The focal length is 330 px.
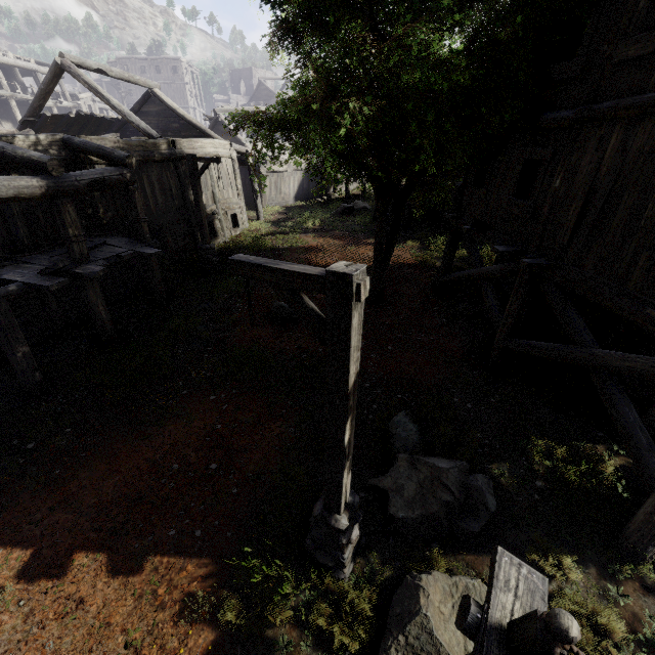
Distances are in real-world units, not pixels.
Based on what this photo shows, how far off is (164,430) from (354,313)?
646 centimetres

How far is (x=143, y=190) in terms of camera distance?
1339 centimetres

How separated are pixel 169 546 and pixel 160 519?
0.55 metres

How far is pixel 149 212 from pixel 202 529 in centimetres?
1275

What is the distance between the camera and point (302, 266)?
332 cm

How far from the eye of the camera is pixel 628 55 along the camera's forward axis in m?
5.40

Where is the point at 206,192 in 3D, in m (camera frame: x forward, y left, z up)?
(16.94, 6.27, 6.96)

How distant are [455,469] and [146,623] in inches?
210

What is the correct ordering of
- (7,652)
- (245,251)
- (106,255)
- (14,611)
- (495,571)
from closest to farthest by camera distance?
(495,571), (7,652), (14,611), (106,255), (245,251)

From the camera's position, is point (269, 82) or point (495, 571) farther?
point (269, 82)

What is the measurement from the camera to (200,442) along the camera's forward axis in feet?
23.8

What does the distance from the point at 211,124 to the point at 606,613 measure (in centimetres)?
3123

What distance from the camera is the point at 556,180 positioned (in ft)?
22.7

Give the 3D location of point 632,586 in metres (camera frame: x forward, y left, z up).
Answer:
(4.88, -4.55, -3.87)

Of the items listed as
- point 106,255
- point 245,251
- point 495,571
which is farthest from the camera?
point 245,251

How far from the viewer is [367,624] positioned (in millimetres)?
4438

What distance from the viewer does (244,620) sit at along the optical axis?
4.50 metres

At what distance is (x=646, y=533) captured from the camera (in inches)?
192

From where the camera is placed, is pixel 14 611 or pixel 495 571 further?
pixel 14 611

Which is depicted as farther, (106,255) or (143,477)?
(106,255)

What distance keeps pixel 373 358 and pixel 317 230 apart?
13185 millimetres

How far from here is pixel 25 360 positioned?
8.03 meters

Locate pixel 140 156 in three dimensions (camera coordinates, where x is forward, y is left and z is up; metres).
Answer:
(12.96, 7.39, 6.78)
